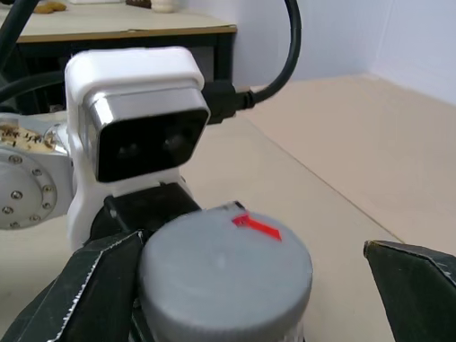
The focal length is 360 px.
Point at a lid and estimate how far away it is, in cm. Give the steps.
Position in the image: (223, 267)
Endpoints: (140, 279), (311, 279)
Size in pixels = 311 - 140 = 171 px
Real size: about 4.3 cm
Distance from the camera = focal length * real size / size in pixels = 360 * 4.3 / 171 = 9.1 cm
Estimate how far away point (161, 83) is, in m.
0.120
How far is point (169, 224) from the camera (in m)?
0.108
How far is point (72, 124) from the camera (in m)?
0.132
